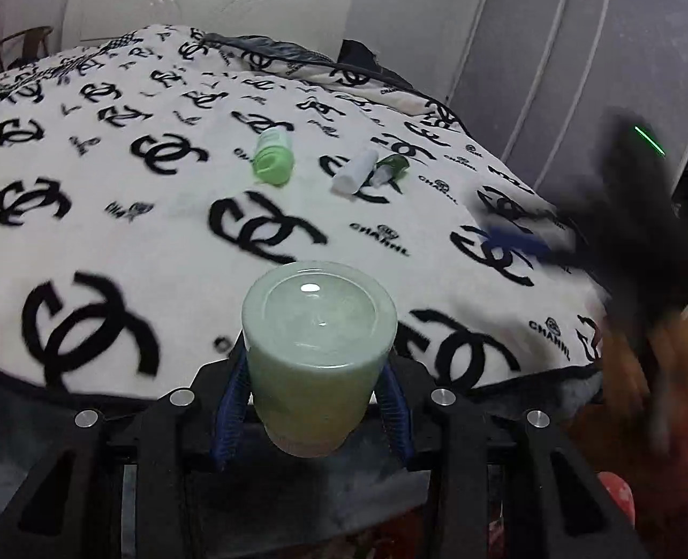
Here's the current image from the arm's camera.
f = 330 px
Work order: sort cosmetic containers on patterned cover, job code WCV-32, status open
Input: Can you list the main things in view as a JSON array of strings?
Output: ["pale green container", "bright green bottle", "white tube-like item", "small dark green item", "black and white patterned cloth", "black gripper jaws", "blurry dark object", "chair"]
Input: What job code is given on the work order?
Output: WCV-32
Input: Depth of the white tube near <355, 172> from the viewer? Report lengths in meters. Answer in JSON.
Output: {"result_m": 0.4}
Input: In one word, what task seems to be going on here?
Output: Grasping
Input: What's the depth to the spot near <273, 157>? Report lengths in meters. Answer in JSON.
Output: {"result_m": 0.4}
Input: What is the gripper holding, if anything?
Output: A pale green container
